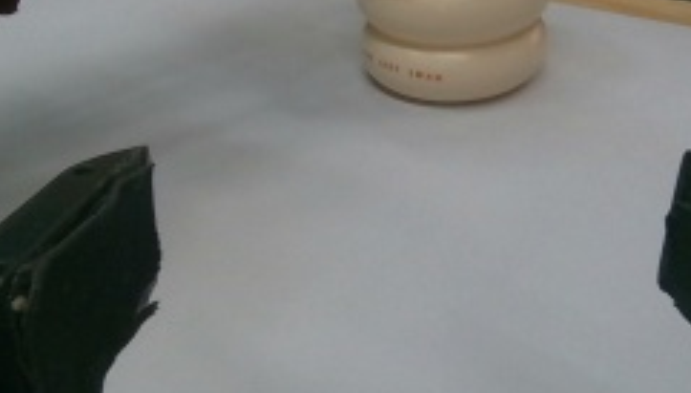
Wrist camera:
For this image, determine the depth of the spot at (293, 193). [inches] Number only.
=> 10.9
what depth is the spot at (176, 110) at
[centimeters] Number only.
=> 34.6
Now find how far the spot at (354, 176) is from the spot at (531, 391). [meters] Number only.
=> 0.126
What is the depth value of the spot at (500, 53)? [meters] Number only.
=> 0.305
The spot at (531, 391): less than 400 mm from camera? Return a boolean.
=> True
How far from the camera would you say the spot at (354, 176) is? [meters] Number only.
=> 0.283
